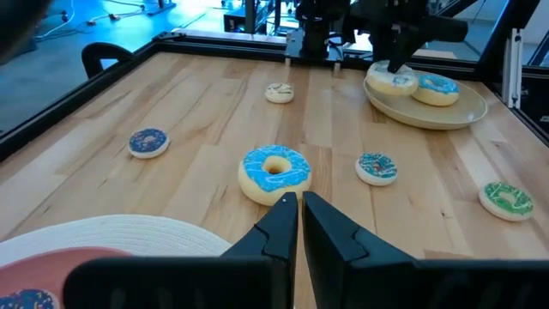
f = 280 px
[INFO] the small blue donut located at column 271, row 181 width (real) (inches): 3
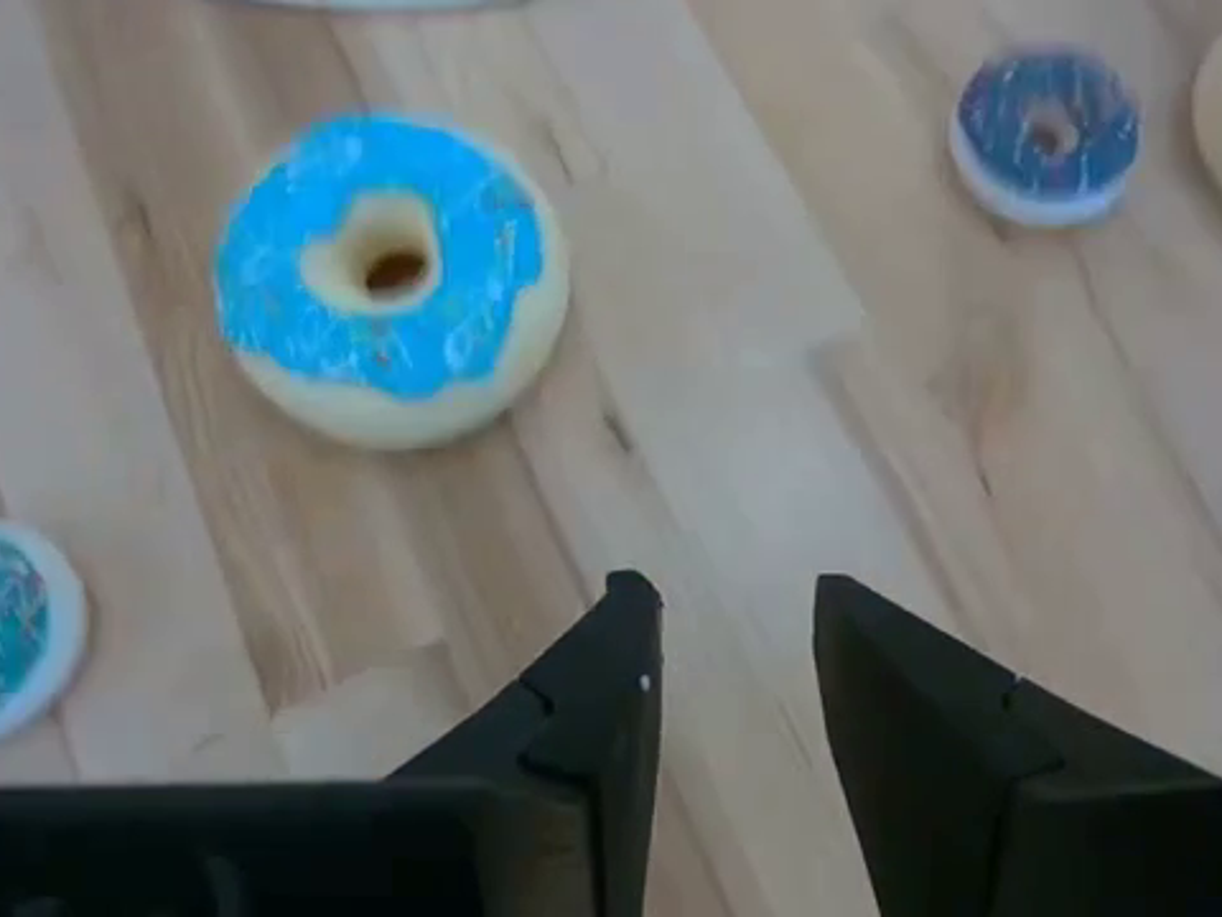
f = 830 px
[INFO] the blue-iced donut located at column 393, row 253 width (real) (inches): 3
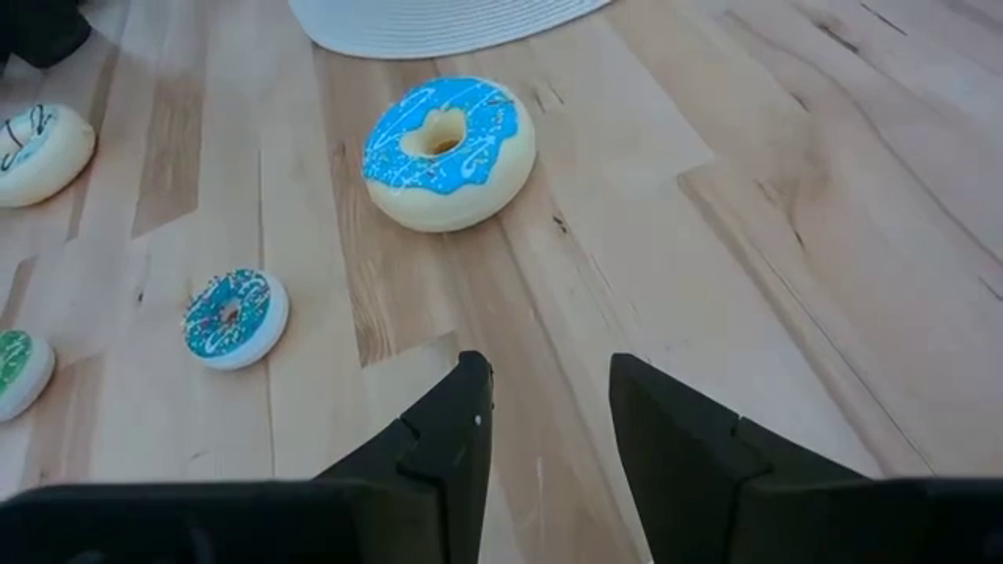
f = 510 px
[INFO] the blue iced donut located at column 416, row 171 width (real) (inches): 3
